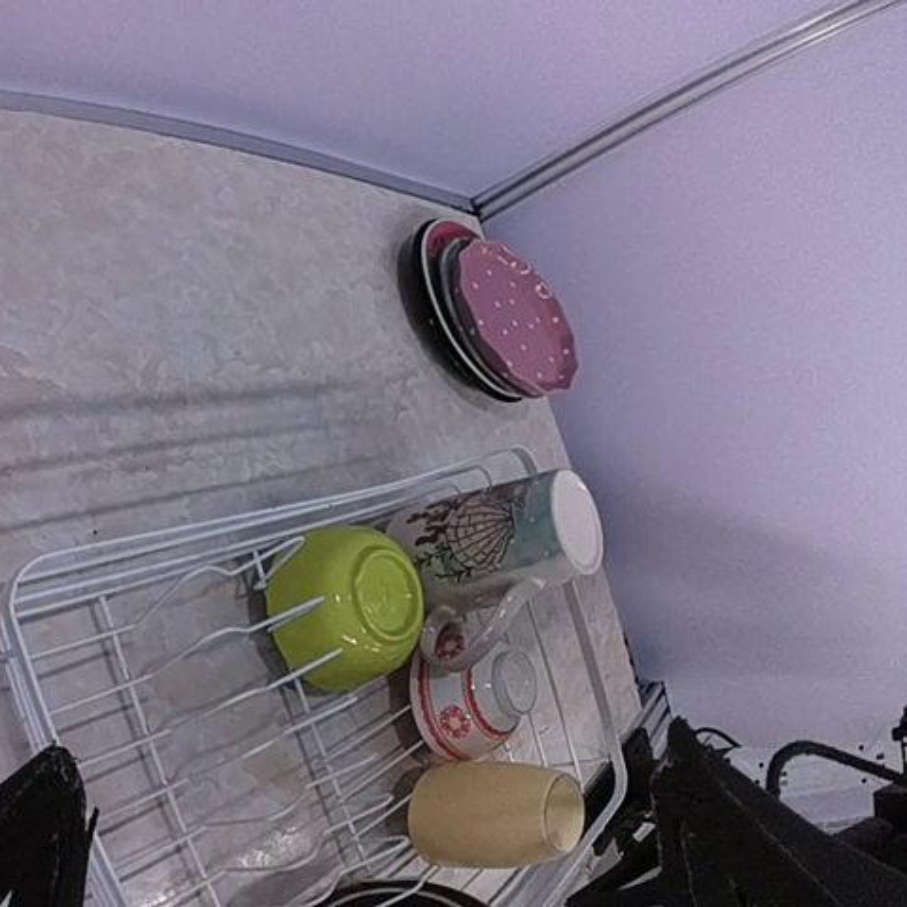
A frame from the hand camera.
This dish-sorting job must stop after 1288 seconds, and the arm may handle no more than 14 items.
- Distance the end effector must still advance to draw even with the small white-and-red bowl @ x=471, y=696 in mm? Just the number.
= 264
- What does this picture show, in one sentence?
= It shows a white wire rack of colourful dishes on a pale countertop, with a small stack of plates beside it.
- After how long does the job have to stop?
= The job has to stop after 1288 seconds.
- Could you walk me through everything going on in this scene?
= A white wire dish rack sits on a mottled pale countertop, holding a lime-green bowl, a tall mug with a seashell print, a small white bowl with red decoration and a tan cup. A stack of plates topped by a pink one with white dots rests near the corner, where two pale lavender panels meet. Dark gripper parts show along the lower edges of the view.
- Determine whether the rack @ x=12, y=609 is within 550 mm of the end-effector fingertips. Return a boolean.
= true
- what in-plane offset gets the end effector aligned with the pale yellow mug @ x=494, y=811 in the wrist cam view
I need it in mm. Just the number. Count left and down as positive.
= -87, 286
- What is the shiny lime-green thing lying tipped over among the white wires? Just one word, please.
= Bowl
